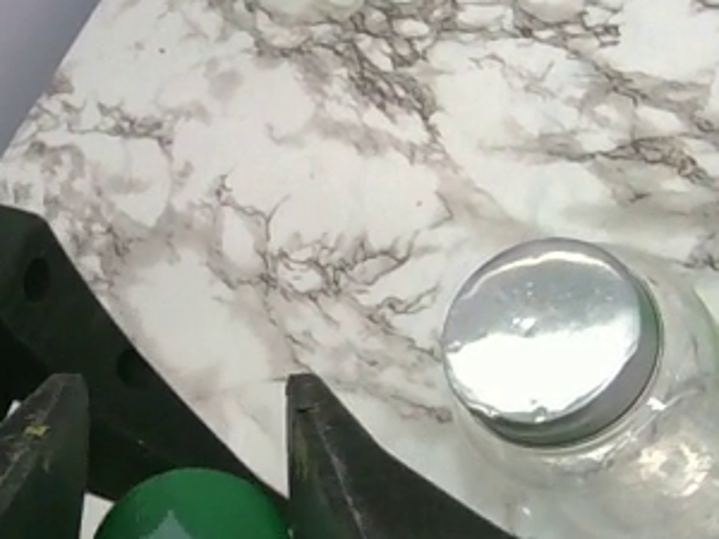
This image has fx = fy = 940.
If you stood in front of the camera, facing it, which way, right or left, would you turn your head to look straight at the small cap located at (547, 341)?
left
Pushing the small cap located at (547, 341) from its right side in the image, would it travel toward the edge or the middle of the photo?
the middle
